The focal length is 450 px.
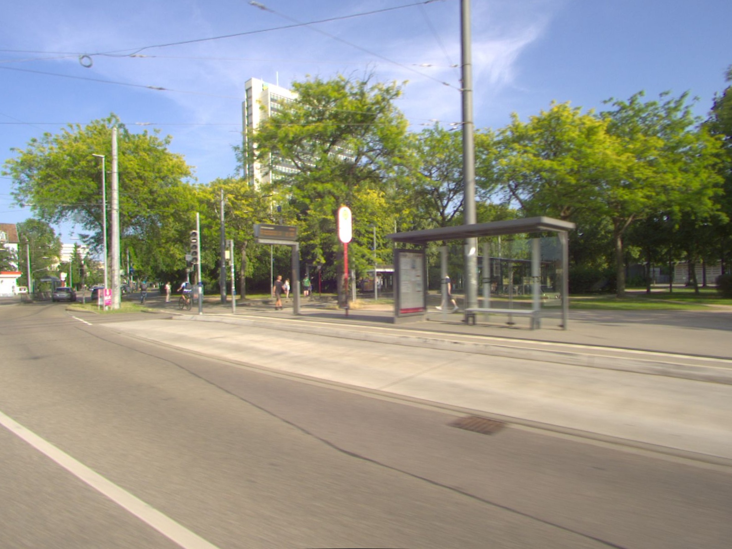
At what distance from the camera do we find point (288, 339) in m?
11.2

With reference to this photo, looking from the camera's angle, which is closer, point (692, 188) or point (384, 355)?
point (384, 355)

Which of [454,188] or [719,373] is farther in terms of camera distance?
[454,188]

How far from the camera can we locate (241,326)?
14074 mm

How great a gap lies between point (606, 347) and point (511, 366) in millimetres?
2045

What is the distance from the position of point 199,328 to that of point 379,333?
664 cm

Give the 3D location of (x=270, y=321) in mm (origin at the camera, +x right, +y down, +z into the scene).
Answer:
(-2944, 1395, 13718)

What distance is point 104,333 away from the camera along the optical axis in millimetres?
13604

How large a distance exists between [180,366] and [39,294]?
54992mm

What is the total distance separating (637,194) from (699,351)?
2092cm

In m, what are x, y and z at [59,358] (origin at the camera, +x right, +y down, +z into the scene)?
(-6.43, 1.69, 9.22)

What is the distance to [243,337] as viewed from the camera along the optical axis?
1185 centimetres

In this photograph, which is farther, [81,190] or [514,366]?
[81,190]

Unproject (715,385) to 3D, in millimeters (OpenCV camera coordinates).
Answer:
(4594, 1412, 6017)

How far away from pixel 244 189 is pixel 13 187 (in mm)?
14787

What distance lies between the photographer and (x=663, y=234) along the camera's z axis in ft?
131

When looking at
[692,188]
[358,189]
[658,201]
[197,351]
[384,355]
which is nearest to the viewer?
[384,355]

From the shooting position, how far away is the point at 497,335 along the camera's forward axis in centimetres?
1004

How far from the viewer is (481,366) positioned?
759 cm

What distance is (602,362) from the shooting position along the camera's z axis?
7.13m

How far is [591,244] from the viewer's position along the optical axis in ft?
153

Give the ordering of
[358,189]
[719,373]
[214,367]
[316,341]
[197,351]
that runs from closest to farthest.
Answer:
[719,373]
[214,367]
[197,351]
[316,341]
[358,189]

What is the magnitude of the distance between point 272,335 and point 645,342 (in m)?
8.59
